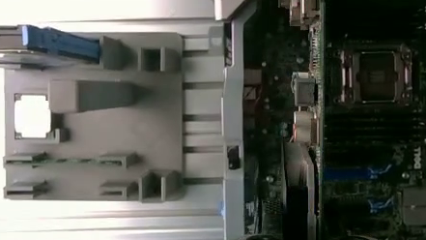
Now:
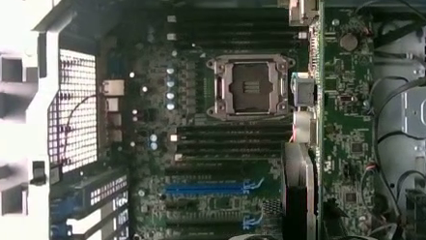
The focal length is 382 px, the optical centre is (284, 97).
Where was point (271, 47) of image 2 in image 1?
[396, 38]
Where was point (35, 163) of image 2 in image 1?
[229, 147]
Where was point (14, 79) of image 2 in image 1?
[156, 68]
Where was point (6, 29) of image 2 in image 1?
[133, 19]
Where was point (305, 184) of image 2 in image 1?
on the gripper
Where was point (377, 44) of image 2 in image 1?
out of view
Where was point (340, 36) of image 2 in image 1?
out of view
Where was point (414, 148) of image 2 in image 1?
out of view
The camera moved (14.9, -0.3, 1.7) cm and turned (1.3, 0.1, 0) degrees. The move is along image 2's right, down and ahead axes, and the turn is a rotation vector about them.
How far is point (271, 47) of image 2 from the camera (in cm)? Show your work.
Same point in image 1: (396, 38)
Lens distortion: small
Corrected for the turn = (396, 38) rotated by (-1.3, -0.1, 0) degrees = (395, 47)
Disparity in x = 395 - 271 = 124 px
Pixels from centre = 395 - 284 = 111 px
Depth = (focal length * move right - pixels from centre * move ahead) / disparity = (382 * 14.9 - 111 * 1.7) / 124 = (5691.8 - 188.7) / 124 = 5503.1 / 124 = 44.4 cm
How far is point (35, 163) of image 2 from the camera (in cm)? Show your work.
Same point in image 1: (229, 147)
Lens distortion: small
Corrected for the turn = (229, 147) rotated by (-1.3, -0.1, 0) degrees = (228, 156)
Disparity in x = 228 - 35 = 193 px
Pixels from centre = 228 - 284 = -56 px
Depth = (focal length * move right - pixels from centre * move ahead) / disparity = (382 * 14.9 - (-56) * 1.7) / 193 = (5691.8 - (-95.2)) / 193 = 5787 / 193 = 30.0 cm
